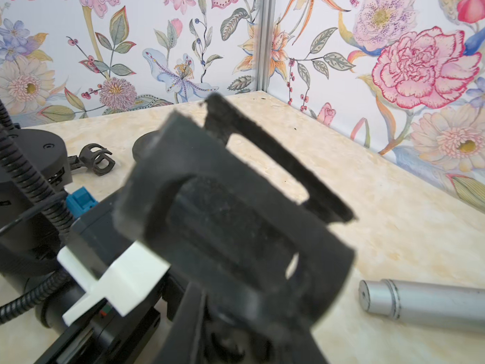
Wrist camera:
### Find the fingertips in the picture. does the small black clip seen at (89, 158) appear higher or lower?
Higher.

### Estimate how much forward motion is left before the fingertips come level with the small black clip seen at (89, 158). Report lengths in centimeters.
27.3 cm.

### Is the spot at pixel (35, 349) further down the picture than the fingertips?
Yes.

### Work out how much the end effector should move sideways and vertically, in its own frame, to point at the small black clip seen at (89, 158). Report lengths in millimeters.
Left 245 mm and down 99 mm.

